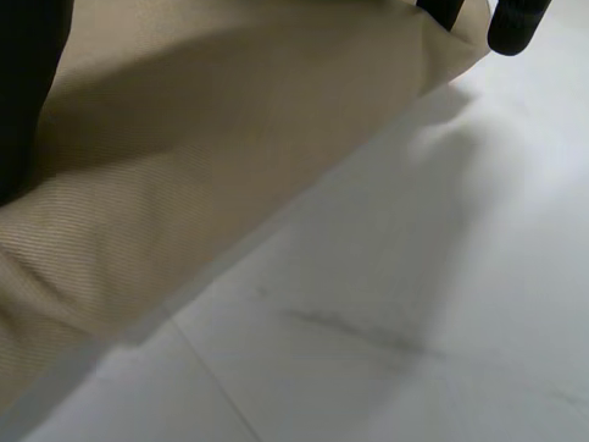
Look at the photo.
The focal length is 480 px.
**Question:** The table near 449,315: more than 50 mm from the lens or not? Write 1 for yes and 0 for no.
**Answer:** 1

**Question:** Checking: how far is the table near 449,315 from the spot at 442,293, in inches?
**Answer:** They're about 0.3 in apart.

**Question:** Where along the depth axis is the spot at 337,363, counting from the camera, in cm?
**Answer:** Estimated at 11.1 cm.

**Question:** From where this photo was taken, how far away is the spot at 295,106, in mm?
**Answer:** Around 121 mm.

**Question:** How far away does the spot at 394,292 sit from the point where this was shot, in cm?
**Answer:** Approximately 13.0 cm.

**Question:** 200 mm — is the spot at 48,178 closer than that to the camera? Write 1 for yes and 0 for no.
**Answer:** 1

